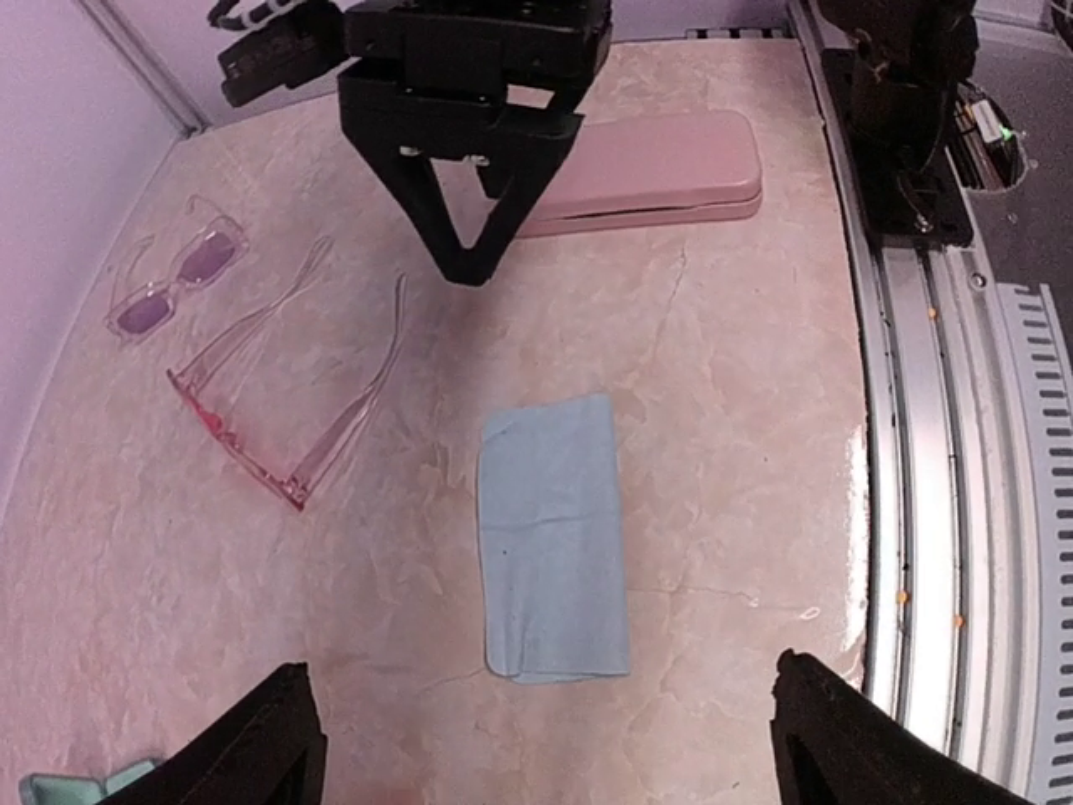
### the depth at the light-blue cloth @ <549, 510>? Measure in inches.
I'd say 11.2 inches.

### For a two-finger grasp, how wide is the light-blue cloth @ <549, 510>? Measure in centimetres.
That'd be about 6.9 centimetres.

